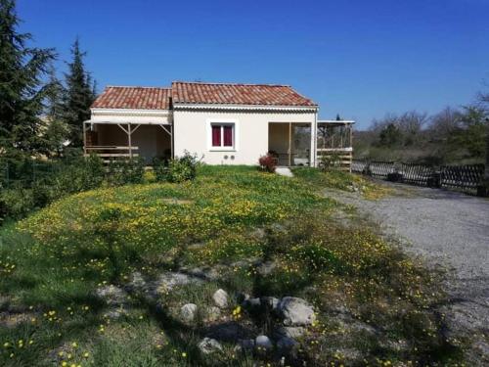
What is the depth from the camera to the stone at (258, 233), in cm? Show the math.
Edge pixels: (251, 232), (266, 232)
Actual size across the view ≈ 29.0 cm
Size in pixels = 266 - 251 = 15 px
Focal length ≈ 370 px
Distance = focal length * actual size / size in pixels = 370 * 29.0 / 15 = 715.3 cm
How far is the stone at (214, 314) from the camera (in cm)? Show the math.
Edge pixels: (213, 306), (213, 321)
Actual size across the view ≈ 17.6 cm
Size in pixels = 321 - 306 = 15 px
Distance = focal length * actual size / size in pixels = 370 * 17.6 / 15 = 434.1 cm
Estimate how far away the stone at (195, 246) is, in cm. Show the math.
Edge pixels: (187, 247), (204, 244)
Actual size across the view ≈ 30.7 cm
Size in pixels = sqrt((204 - 187)^2 + (247 - 244)^2) = 17 px
Distance = focal length * actual size / size in pixels = 370 * 30.7 / 17 = 668.2 cm
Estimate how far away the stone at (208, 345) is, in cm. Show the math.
Edge pixels: (197, 345), (222, 345)
Actual size across the view ≈ 22.7 cm
Size in pixels = 222 - 197 = 25 px
Distance = focal length * actual size / size in pixels = 370 * 22.7 / 25 = 336.0 cm
